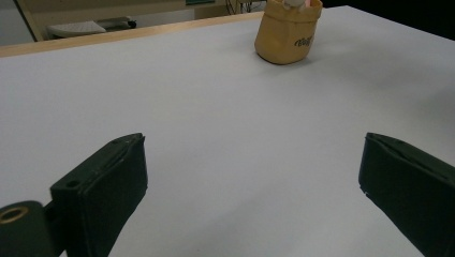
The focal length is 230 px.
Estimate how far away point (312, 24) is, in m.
0.310
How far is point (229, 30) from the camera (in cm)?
42.3
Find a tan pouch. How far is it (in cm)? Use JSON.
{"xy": [284, 36], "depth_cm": 30.7}
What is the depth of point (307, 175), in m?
0.192
